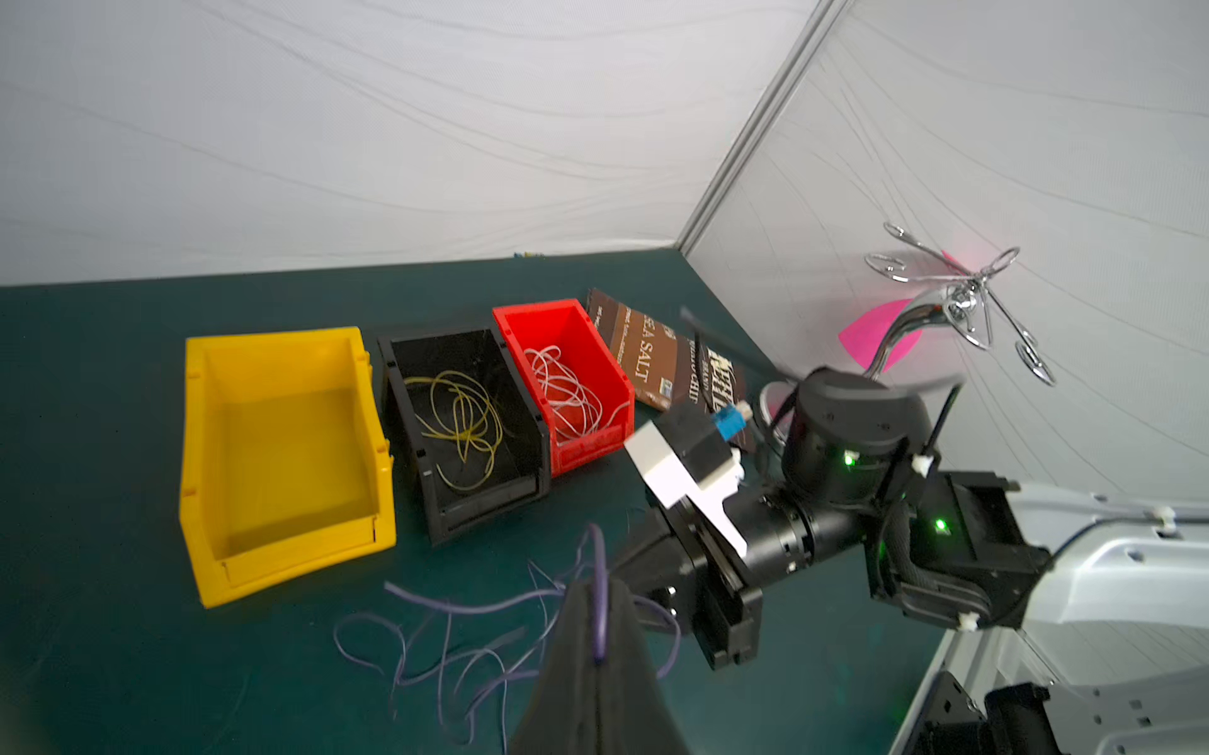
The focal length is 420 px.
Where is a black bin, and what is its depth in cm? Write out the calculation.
Location: (485, 517)
Edge pixels: (435, 334), (500, 512)
Size in pixels = √((500 - 435)² + (512 - 334)²) = 189 px
Actual size ≈ 17.9 cm
Depth = focal length × actual size / size in pixels = 420 × 17.9 / 189 = 39.8 cm
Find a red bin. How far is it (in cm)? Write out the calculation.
Location: (589, 448)
Edge pixels: (545, 303), (601, 456)
Size in pixels = √((601 - 545)² + (456 - 303)²) = 163 px
Actual size ≈ 18.3 cm
Depth = focal length × actual size / size in pixels = 420 × 18.3 / 163 = 47.2 cm
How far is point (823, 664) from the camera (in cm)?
46.0
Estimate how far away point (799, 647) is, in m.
0.462
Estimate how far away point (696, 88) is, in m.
0.649
